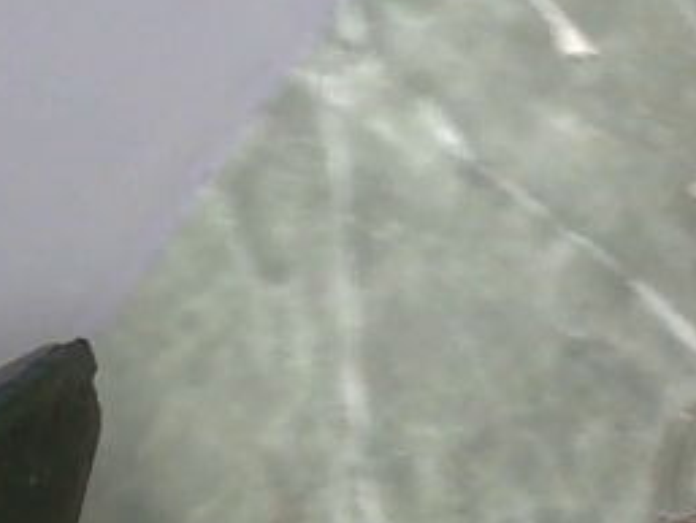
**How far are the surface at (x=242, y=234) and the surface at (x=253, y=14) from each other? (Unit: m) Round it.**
0.09

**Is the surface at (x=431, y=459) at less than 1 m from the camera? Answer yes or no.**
yes

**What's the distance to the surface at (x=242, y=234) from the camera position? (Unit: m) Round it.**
0.49

